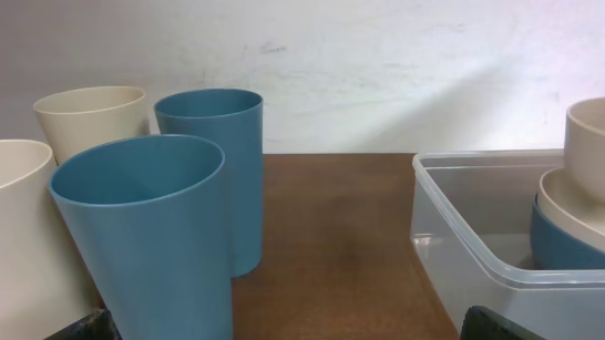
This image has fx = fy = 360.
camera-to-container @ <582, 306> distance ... 23.2 centimeters
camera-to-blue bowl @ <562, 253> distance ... 30.4 centimeters
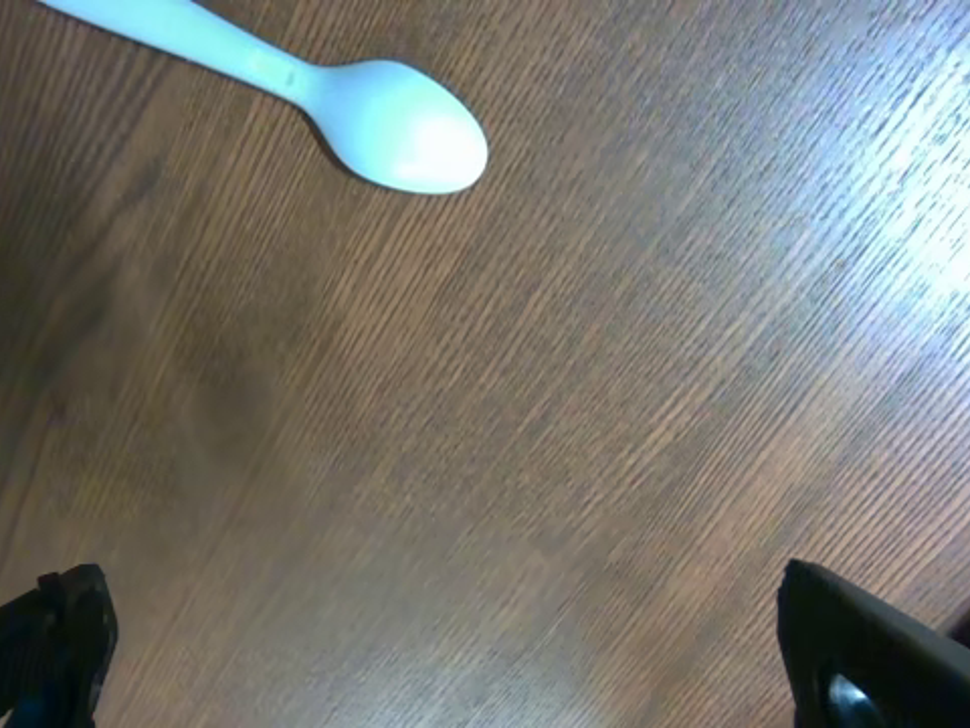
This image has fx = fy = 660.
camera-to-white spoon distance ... 19.0 centimeters
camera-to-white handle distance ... 19.5 centimeters
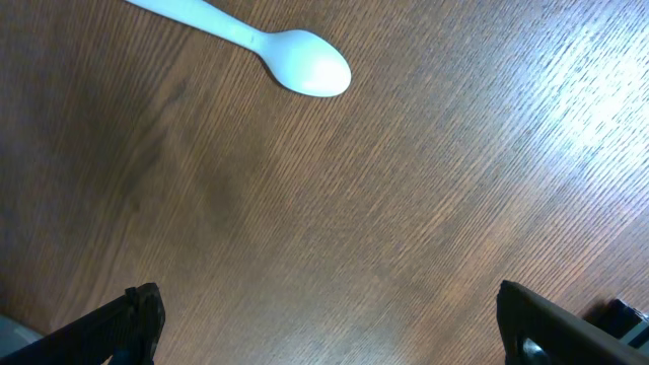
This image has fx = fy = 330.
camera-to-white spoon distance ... 19.0 centimeters
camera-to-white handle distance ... 19.5 centimeters
